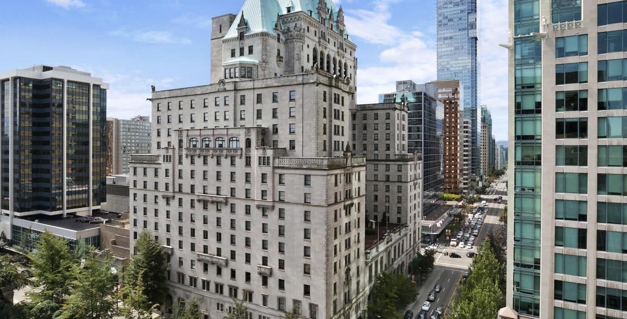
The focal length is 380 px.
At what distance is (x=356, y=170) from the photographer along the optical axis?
235ft

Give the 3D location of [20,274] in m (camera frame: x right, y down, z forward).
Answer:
(-38.66, 15.14, 48.27)

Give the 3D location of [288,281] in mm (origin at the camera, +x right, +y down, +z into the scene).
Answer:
(-4258, 19617, 62144)

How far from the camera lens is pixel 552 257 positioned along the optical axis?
148 ft

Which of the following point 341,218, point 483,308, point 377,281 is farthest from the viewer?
point 377,281

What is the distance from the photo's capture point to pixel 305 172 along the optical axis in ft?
201

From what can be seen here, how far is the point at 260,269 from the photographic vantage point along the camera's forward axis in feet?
209

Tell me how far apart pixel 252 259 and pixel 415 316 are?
36.1m

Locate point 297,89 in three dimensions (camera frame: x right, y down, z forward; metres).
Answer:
(-3.03, -12.12, 66.23)

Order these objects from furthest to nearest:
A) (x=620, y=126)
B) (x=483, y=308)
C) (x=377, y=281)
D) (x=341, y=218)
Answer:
(x=377, y=281)
(x=341, y=218)
(x=483, y=308)
(x=620, y=126)

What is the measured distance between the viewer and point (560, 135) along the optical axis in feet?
145

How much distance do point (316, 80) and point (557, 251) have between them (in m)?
40.6

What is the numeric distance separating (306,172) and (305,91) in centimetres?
1432

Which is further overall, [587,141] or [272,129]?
[272,129]

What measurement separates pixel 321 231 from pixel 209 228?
2297 centimetres

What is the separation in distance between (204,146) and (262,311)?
32.0m

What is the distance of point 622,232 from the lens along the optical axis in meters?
42.3

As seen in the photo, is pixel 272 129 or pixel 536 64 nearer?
pixel 536 64

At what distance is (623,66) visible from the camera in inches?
1647

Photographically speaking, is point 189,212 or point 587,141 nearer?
point 587,141

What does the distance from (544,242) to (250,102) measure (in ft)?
164

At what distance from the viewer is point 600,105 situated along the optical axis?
42.6 m

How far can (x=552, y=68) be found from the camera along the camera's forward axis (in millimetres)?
44291
